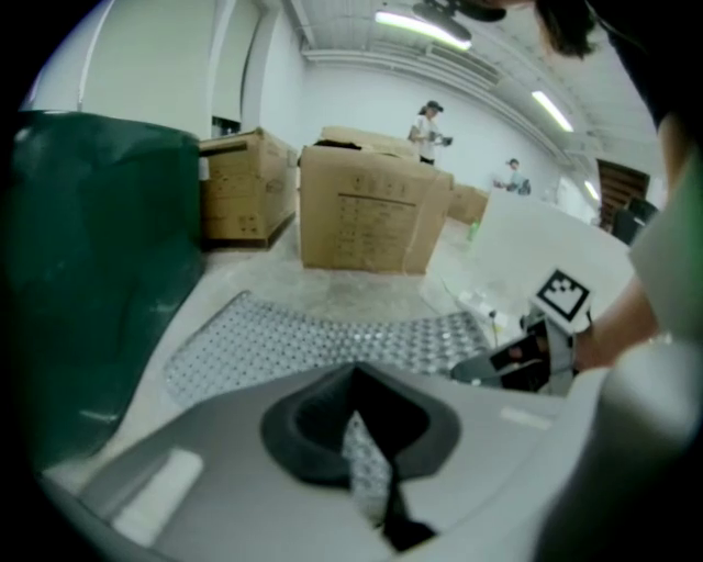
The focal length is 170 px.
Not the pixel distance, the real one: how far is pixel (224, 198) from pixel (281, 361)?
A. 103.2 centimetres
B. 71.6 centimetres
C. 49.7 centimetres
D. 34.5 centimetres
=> B
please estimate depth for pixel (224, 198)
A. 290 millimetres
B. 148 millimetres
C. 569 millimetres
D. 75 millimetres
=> C
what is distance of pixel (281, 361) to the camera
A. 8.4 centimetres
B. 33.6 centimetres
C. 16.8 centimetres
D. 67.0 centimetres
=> B
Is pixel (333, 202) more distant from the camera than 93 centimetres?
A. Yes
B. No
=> B
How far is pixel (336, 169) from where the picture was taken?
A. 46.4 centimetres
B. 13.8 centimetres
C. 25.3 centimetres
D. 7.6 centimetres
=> A
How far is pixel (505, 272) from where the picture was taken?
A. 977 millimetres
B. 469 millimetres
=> A
